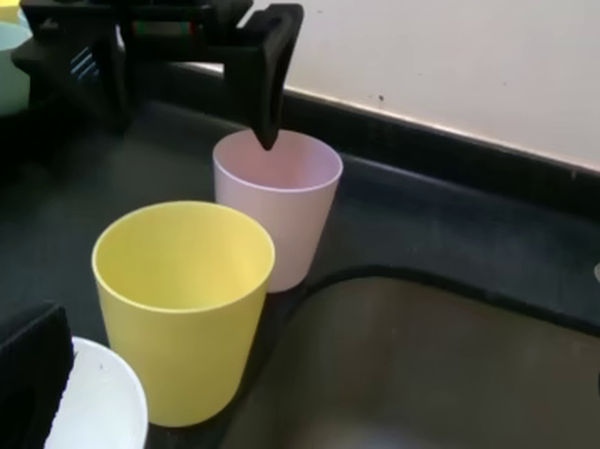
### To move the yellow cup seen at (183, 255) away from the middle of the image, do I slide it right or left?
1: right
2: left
2: left

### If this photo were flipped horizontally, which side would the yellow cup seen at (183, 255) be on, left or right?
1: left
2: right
2: right

